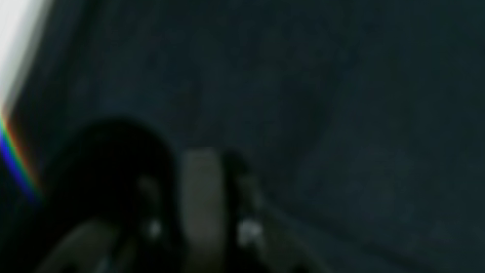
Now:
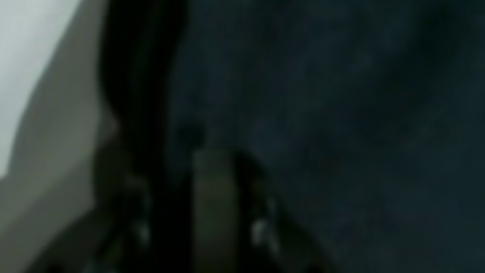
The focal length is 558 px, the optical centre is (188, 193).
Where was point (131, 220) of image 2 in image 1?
on the gripper
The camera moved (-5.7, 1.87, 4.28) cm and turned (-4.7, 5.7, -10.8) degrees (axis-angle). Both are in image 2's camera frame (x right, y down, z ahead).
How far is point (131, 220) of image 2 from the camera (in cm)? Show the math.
Same point in image 1: it moves with the camera, so can't triangulate
Estimated depth ~ 9.6 cm
